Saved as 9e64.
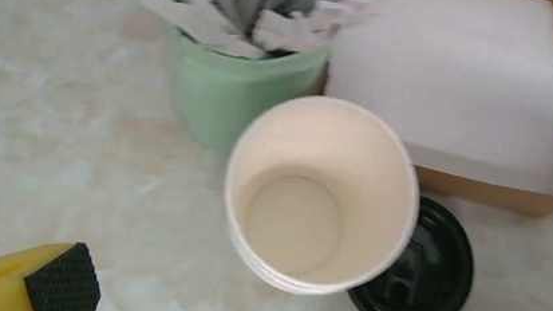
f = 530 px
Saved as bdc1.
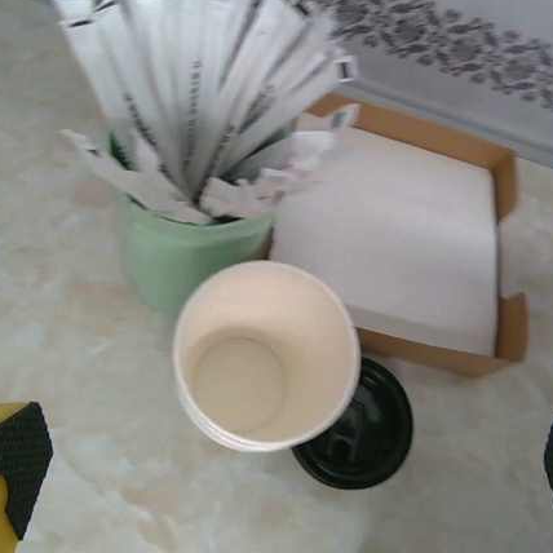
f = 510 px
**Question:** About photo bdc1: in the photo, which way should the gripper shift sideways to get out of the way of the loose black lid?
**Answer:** left

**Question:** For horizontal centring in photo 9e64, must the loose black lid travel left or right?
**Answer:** left

